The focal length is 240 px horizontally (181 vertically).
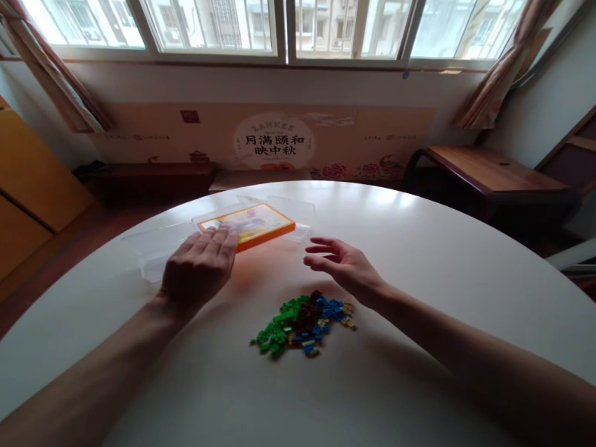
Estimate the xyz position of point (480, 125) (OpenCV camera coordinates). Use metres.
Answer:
(1.334, -0.953, 1.630)

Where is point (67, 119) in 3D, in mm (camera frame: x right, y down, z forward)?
(-1297, -787, 1401)

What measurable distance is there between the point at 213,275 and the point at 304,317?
0.138 m

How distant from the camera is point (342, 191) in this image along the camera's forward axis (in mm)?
2389

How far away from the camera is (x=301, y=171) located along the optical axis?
6.422ft

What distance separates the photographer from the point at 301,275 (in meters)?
0.398

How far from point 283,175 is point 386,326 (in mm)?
1791

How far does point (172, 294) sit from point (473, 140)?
2.324 meters

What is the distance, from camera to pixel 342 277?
30.0cm

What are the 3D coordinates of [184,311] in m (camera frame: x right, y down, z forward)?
(-0.131, 0.134, 0.299)

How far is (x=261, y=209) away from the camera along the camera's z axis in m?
0.427

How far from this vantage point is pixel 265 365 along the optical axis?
0.942 ft

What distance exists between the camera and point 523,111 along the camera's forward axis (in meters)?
1.396

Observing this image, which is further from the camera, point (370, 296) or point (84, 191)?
point (84, 191)

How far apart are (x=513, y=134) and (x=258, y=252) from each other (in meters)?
2.010

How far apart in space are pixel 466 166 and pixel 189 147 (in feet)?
6.134

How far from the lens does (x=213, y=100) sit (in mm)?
1512

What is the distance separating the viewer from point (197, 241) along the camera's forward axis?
0.337 meters

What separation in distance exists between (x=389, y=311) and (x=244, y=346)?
181 millimetres
